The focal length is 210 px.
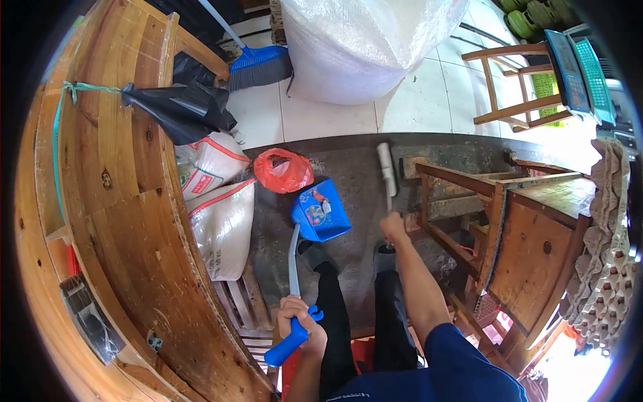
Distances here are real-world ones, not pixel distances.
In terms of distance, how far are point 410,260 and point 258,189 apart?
0.74m

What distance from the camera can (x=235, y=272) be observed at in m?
0.79

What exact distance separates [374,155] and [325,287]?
0.62 metres

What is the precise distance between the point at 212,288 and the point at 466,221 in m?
1.16

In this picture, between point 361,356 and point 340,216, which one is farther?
point 340,216

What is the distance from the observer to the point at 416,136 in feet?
2.82

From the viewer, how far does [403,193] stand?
94.5 cm

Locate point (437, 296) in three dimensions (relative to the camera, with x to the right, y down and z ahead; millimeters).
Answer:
(216, 175, 343)

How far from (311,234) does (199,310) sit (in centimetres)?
57.6

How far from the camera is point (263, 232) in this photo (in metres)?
0.98

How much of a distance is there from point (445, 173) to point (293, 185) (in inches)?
21.12

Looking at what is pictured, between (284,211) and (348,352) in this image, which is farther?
(284,211)

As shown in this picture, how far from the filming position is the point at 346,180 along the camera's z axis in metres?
0.93

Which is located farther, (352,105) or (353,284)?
(353,284)

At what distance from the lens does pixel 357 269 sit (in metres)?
1.06

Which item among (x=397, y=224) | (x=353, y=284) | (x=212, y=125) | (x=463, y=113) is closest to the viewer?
(x=212, y=125)

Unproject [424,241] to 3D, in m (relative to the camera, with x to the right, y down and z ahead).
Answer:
(0.508, 0.177, 1.007)

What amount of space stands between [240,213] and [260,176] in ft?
0.51

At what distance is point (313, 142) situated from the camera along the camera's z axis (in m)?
0.85

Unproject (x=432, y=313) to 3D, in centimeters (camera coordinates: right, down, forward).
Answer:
(19.7, 19.9, 31.9)

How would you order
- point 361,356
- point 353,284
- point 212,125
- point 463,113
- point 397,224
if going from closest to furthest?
point 212,125
point 397,224
point 361,356
point 463,113
point 353,284

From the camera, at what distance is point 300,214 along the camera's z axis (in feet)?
2.87

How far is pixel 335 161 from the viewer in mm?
903
